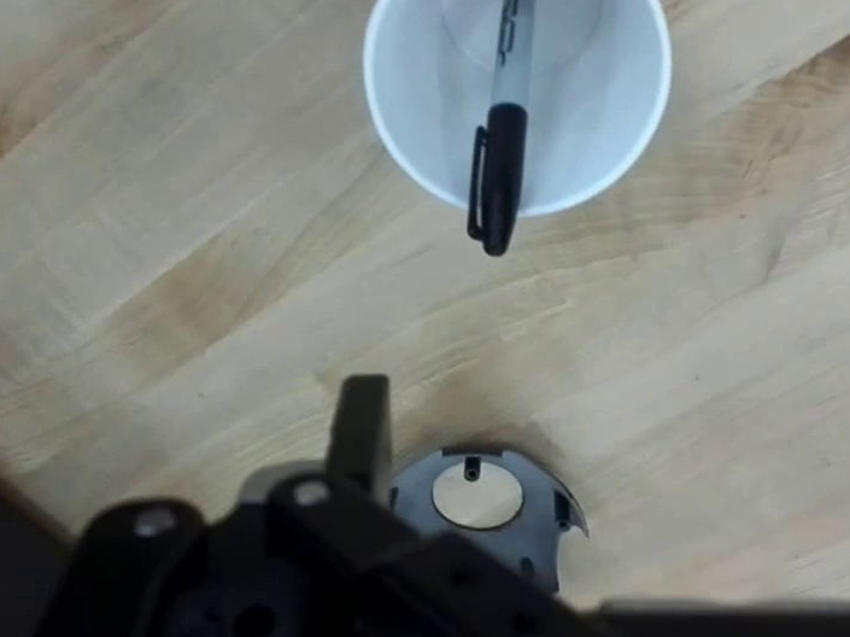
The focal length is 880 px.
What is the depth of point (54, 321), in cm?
44.4
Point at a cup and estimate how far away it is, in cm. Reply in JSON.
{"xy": [601, 69], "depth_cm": 31.5}
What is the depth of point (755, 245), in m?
0.396
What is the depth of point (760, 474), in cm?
46.8
